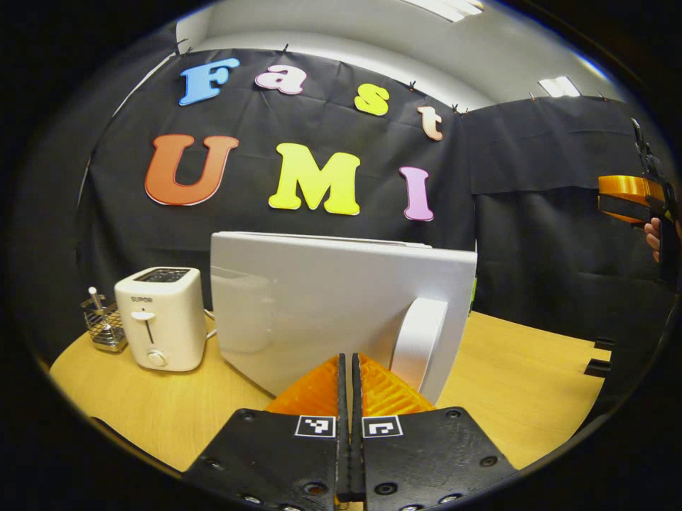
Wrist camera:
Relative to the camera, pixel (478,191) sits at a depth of 109 cm.
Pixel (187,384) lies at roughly 22 cm from the camera.
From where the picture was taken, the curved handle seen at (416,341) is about 12 cm away.
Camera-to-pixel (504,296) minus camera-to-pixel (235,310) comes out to 71 cm.
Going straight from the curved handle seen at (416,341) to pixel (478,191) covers 132 cm.
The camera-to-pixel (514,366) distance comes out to 29 cm.
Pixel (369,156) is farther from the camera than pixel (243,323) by 64 cm.
